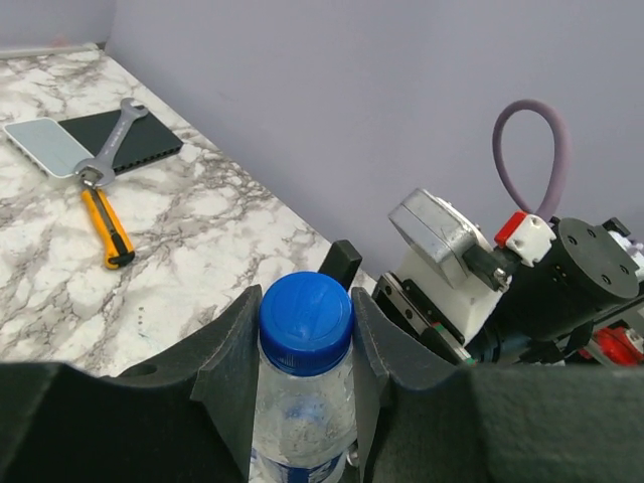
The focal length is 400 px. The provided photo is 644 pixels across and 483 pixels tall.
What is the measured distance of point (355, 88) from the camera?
67.3 cm

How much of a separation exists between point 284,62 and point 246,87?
0.301 ft

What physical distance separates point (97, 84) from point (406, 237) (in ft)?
2.340

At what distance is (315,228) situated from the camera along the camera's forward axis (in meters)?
0.829

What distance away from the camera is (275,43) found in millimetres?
682

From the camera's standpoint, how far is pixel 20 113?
21.93 inches

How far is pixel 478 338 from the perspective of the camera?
0.814ft

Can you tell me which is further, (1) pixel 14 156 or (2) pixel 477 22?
(2) pixel 477 22

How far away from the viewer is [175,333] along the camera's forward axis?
19.34 inches

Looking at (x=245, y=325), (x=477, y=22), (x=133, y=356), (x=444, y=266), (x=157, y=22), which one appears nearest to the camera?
(x=245, y=325)

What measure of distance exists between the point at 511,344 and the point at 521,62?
0.485 meters

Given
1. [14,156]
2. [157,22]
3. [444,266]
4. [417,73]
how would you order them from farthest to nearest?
[157,22], [417,73], [14,156], [444,266]

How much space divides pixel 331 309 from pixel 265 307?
0.82 inches

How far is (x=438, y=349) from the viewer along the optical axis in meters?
0.209

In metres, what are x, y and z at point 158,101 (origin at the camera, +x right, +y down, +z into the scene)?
(-0.322, -0.280, 0.755)

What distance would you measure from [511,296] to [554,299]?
0.025 m

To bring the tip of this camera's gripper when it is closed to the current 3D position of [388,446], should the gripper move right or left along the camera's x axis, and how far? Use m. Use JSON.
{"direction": "right", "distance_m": 0.017}

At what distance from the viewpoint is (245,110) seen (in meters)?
0.762

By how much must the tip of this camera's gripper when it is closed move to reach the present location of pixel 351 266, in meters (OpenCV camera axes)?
(0.023, -0.007, 0.092)

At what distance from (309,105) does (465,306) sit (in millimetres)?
595

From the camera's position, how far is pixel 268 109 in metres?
0.745

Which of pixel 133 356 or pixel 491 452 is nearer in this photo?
pixel 491 452

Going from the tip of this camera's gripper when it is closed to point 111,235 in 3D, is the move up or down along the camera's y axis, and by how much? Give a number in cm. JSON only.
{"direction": "up", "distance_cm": 3.2}

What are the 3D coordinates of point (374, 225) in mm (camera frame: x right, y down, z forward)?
(99, -41, 791)

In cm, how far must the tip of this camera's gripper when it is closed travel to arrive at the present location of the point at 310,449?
6.3

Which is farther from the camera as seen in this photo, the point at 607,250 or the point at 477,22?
the point at 477,22

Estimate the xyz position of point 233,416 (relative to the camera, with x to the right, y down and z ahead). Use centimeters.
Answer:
(-2.2, 4.0, 9.3)
